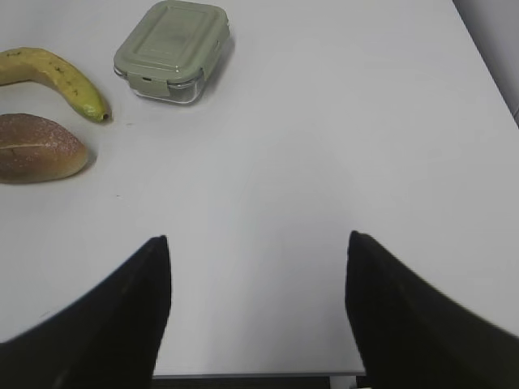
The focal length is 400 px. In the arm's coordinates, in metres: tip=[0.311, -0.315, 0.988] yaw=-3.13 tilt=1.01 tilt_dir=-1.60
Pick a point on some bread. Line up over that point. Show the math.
Bread: pixel (37, 147)
Spot straight below the gripper: (235, 373)
Error right in the image ≈ -0.189 m
Error up in the image ≈ 0.192 m
Image right, in the arm's axes = (cos(yaw), sin(yaw)) = (cos(-3.13), sin(-3.13)) = (-1.000, -0.012)
Image up, in the arm's axes = (-sin(yaw), cos(yaw)) = (0.012, -1.000)
Move = error right × image right + error up × image up = -0.189 × (-1.000, -0.012) + 0.192 × (0.012, -1.000) = (0.191, -0.190) m
Target = tip + move = (0.311, -0.315) + (0.191, -0.190) = (0.502, -0.505) m
Distance to move = √(0.191² + (-0.190)²) = 0.269 m
Already lined up (within 0.02 m)? 0.269 ≥ 0.02, so no
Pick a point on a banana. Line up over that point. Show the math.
Banana: pixel (57, 74)
Spot straight below the gripper: (235, 373)
Error right in the image ≈ -0.207 m
Error up in the image ≈ 0.314 m
Image right, in the arm's axes = (cos(yaw), sin(yaw)) = (cos(-3.13), sin(-3.13)) = (-1.000, -0.012)
Image up, in the arm's axes = (-sin(yaw), cos(yaw)) = (0.012, -1.000)
Move = error right × image right + error up × image up = -0.207 × (-1.000, -0.012) + 0.314 × (0.012, -1.000) = (0.211, -0.312) m
Target = tip + move = (0.311, -0.315) + (0.211, -0.312) = (0.522, -0.627) m
Distance to move = √(0.211² + (-0.312)²) = 0.377 m
Already lined up (within 0.02 m)? 0.377 ≥ 0.02, so no
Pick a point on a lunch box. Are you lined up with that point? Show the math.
Lunch box: pixel (172, 49)
Spot straight below the gripper: (235, 373)
Error right in the image ≈ -0.075 m
Error up in the image ≈ 0.322 m
Image right, in the arm's axes = (cos(yaw), sin(yaw)) = (cos(-3.13), sin(-3.13)) = (-1.000, -0.012)
Image up, in the arm's axes = (-sin(yaw), cos(yaw)) = (0.012, -1.000)
Move = error right × image right + error up × image up = -0.075 × (-1.000, -0.012) + 0.322 × (0.012, -1.000) = (0.079, -0.321) m
Target = tip + move = (0.311, -0.315) + (0.079, -0.321) = (0.390, -0.636) m
Distance to move = √(0.079² + (-0.321)²) = 0.331 m
Lined up (within 0.02 m)? 0.331 ≥ 0.02, so no
